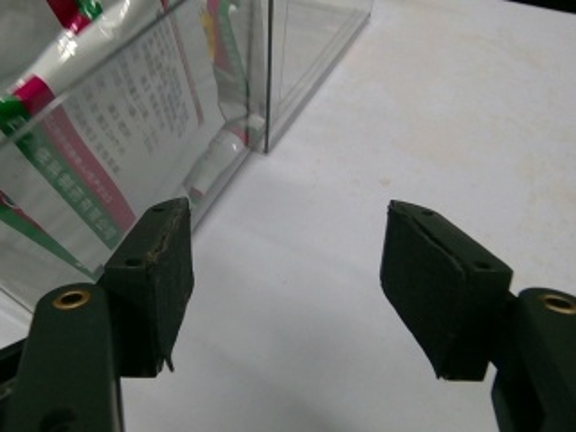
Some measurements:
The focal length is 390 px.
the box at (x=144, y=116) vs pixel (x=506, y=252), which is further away Pixel (x=506, y=252)
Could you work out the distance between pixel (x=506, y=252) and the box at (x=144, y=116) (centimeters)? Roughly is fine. Around 17 cm
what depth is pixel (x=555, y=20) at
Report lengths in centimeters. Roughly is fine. Around 34 cm
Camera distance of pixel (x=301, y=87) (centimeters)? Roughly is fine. Around 26 cm
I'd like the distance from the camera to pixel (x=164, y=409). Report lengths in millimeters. Around 136 mm
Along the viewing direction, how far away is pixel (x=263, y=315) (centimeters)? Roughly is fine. Around 16 cm
